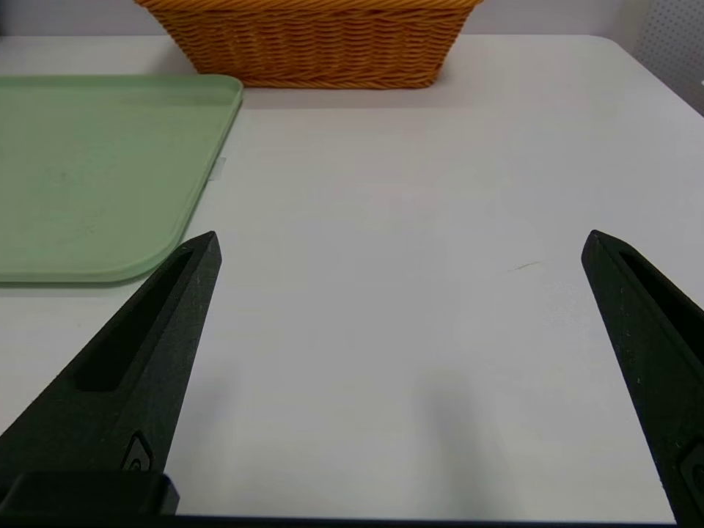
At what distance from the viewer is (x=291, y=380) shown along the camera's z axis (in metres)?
0.204

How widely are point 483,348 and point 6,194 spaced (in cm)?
31.0

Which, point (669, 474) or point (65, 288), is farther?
point (65, 288)

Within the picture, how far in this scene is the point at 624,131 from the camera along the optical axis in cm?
38.4

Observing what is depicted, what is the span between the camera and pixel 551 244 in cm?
27.0

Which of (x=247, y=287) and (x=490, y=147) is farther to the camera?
(x=490, y=147)

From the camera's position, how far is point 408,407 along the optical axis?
0.194 m

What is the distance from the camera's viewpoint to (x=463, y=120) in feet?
1.310

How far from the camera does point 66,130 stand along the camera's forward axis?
0.382 meters

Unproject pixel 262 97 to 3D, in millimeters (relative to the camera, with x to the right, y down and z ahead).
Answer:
(-83, -154, 444)

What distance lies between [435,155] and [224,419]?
0.798ft

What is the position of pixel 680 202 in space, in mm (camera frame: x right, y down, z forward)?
(212, -39, 303)

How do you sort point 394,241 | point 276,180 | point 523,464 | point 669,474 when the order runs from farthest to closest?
point 276,180 > point 394,241 > point 523,464 > point 669,474

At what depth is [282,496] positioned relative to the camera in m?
0.168

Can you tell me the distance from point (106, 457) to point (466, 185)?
286mm

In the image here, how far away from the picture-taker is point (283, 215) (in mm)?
294

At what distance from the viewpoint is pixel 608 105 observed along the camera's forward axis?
0.426m

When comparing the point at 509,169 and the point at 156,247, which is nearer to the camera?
the point at 156,247

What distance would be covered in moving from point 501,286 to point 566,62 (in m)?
0.385

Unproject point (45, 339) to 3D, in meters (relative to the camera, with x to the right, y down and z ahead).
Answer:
(-0.143, 0.035, 0.222)

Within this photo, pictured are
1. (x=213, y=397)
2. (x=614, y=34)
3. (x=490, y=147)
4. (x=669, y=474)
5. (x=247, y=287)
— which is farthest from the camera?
(x=614, y=34)

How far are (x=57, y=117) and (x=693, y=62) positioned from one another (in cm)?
166.9

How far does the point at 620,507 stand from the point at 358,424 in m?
0.097
